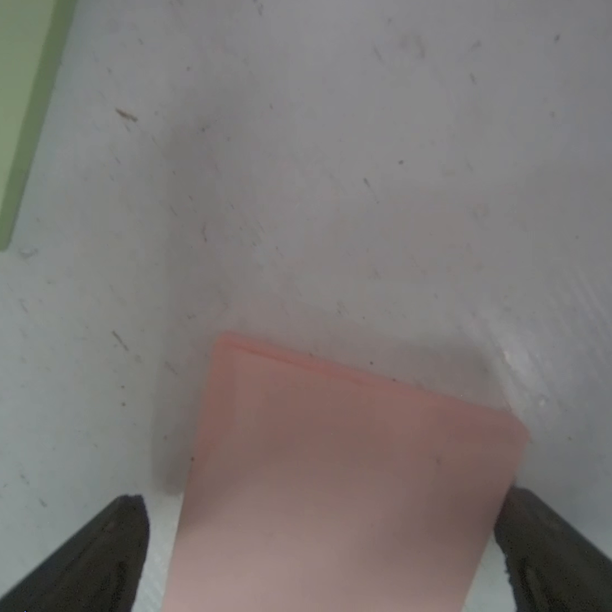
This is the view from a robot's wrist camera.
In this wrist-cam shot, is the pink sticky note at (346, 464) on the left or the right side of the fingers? Right
